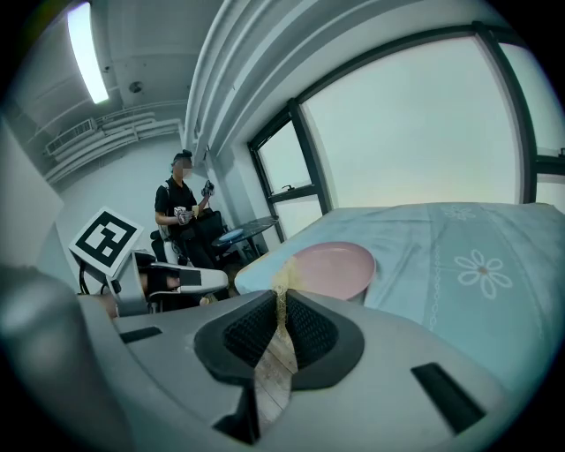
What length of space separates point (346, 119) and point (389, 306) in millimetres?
1190

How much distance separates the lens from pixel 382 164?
0.78 m

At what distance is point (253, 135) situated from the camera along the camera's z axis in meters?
1.55

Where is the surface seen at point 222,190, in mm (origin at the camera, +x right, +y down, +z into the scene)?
(-1031, -588, 2131)

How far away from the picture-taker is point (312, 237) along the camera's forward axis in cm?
58.7

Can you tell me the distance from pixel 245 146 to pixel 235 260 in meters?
1.99

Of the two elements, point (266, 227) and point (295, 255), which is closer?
point (295, 255)

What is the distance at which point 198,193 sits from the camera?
2.29 metres

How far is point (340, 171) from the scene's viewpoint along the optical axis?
1.06 meters

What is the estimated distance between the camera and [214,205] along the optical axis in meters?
2.43

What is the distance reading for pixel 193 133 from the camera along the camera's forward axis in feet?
4.07

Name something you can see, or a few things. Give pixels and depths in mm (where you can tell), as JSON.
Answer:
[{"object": "sponge", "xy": [280, 281]}, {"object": "plate", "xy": [336, 267], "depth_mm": 342}]

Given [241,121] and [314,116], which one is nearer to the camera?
[314,116]

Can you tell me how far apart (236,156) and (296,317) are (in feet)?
6.34

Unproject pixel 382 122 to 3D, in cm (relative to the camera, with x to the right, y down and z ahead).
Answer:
(67.7, -69.2, 63.8)

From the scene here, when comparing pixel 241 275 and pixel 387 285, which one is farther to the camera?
pixel 241 275

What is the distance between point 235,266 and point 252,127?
2.12 meters

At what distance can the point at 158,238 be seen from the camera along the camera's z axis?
1.73m
